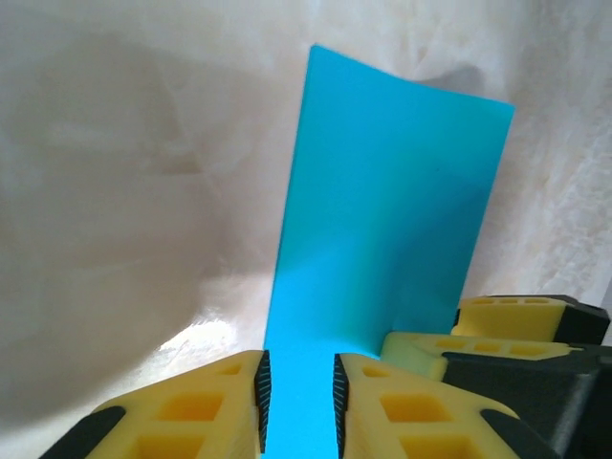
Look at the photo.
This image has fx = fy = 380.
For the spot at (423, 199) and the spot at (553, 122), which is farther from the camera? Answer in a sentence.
It's the spot at (553, 122).

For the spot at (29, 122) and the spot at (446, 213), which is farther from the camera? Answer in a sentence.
It's the spot at (446, 213).

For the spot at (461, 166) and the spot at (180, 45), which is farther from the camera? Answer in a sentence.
It's the spot at (461, 166).

